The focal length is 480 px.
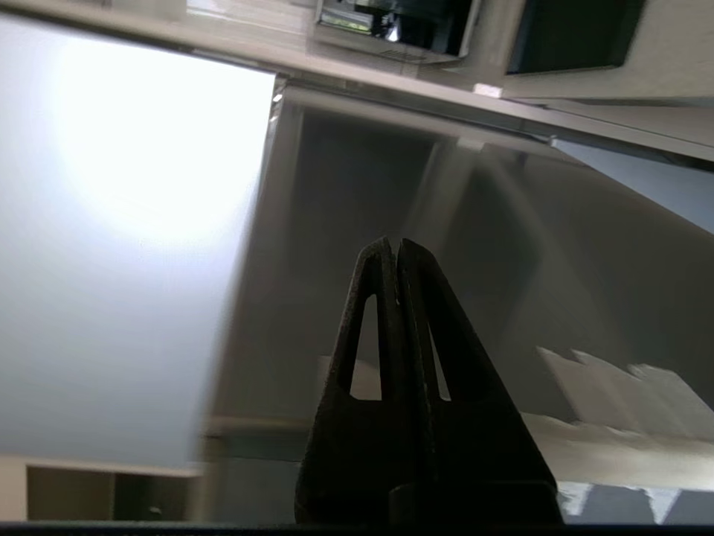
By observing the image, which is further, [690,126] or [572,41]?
[690,126]

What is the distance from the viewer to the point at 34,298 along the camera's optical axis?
64.2 centimetres

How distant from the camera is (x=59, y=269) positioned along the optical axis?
637 mm

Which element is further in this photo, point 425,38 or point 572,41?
point 425,38

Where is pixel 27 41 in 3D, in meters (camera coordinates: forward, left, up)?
(0.563, 0.388, 0.266)

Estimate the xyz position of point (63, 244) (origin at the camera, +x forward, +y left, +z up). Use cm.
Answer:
(63.0, 38.5, 3.1)

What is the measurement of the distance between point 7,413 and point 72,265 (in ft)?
0.80

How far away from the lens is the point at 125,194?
24.50 inches

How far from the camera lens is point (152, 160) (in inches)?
24.28

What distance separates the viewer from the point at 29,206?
611mm

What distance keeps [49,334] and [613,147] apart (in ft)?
2.92

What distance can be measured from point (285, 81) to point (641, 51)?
42.0cm

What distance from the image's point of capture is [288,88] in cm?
67.1

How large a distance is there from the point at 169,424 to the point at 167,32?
0.54 metres

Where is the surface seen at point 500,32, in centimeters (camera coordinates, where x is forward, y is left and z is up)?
(73.3, -21.7, 35.7)

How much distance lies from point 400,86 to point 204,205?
326 mm

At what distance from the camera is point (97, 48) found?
577 millimetres

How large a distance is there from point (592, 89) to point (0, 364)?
82.5cm

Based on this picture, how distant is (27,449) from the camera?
69.6 centimetres

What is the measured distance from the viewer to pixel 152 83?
0.59 meters
